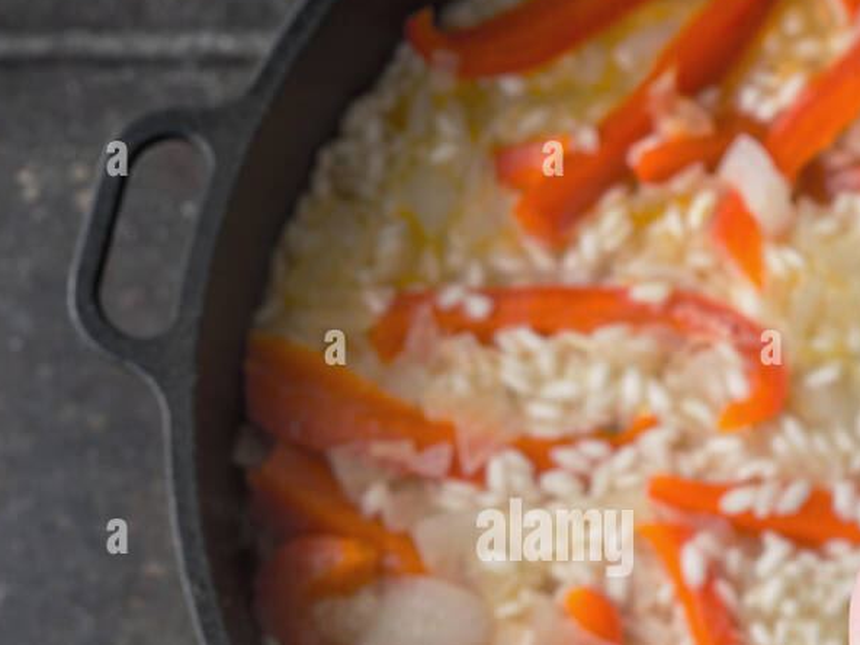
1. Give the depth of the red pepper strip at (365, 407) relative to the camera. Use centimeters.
~58.1 centimeters
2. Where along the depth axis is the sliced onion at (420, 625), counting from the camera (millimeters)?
~572 millimeters
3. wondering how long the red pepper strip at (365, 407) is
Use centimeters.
~11.1 centimeters
